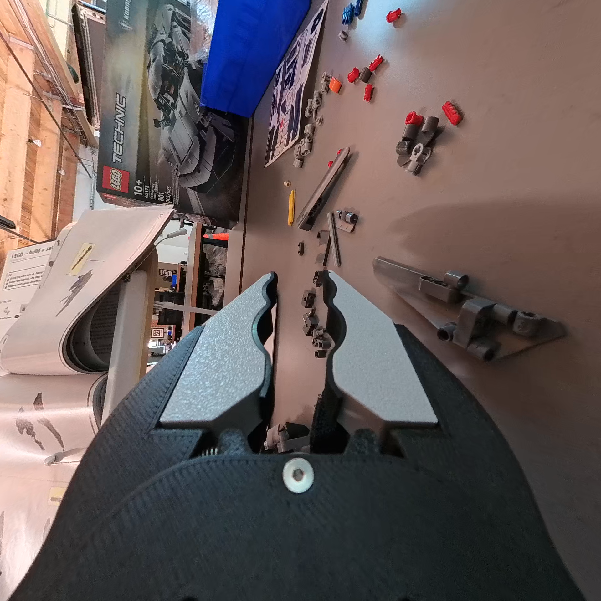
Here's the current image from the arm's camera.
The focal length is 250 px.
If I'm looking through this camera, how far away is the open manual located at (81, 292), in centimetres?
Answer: 29.6 centimetres
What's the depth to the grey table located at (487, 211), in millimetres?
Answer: 120 millimetres
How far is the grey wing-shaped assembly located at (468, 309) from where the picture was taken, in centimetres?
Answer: 10.9 centimetres
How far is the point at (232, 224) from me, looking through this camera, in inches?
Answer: 23.4 inches
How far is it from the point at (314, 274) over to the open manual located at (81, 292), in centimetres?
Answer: 27.4 centimetres
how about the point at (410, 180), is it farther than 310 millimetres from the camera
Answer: no
